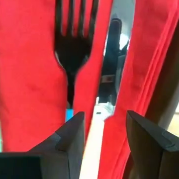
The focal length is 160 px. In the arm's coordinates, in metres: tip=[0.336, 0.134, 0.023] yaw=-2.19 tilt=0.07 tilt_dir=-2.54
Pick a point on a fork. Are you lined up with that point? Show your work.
Fork: pixel (72, 45)
Going straight down, the gripper lands at: (100, 102)
Gap right in the image ≈ -0.021 m
Gap up in the image ≈ 0.044 m
Image right, in the arm's axes = (cos(yaw), sin(yaw)) = (cos(-2.19), sin(-2.19)) = (-0.580, -0.814)
Image up, in the arm's axes = (-sin(yaw), cos(yaw)) = (0.814, -0.580)
Move = gap right × image right + gap up × image up = -0.021 × (-0.580, -0.814) + 0.044 × (0.814, -0.580) = (0.048, -0.008) m
Goal = tip + move = (0.336, 0.134) + (0.048, -0.008) = (0.384, 0.126) m
Length of the move = √(0.048² + (-0.008)²) = 0.049 m
Lined up (within 0.02 m)? 0.049 ≥ 0.02, so no
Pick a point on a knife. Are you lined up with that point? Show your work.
Knife: pixel (112, 55)
Going straight down, the gripper lands at: (100, 102)
Gap right in the image ≈ 0.008 m
Gap up in the image ≈ 0.037 m
Image right, in the arm's axes = (cos(yaw), sin(yaw)) = (cos(-2.19), sin(-2.19)) = (-0.580, -0.814)
Image up, in the arm's axes = (-sin(yaw), cos(yaw)) = (0.814, -0.580)
Move = gap right × image right + gap up × image up = 0.008 × (-0.580, -0.814) + 0.037 × (0.814, -0.580) = (0.025, -0.028) m
Goal = tip + move = (0.336, 0.134) + (0.025, -0.028) = (0.361, 0.106) m
Length of the move = √(0.025² + (-0.028)²) = 0.038 m
Lined up (within 0.02 m)? 0.038 ≥ 0.02, so no
